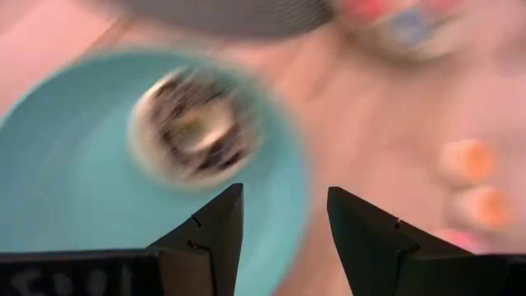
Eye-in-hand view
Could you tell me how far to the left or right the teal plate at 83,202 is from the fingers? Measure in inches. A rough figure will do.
5 in left
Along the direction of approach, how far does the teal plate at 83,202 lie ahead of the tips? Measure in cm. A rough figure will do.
4 cm
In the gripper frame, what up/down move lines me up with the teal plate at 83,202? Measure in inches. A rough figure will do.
1 in down
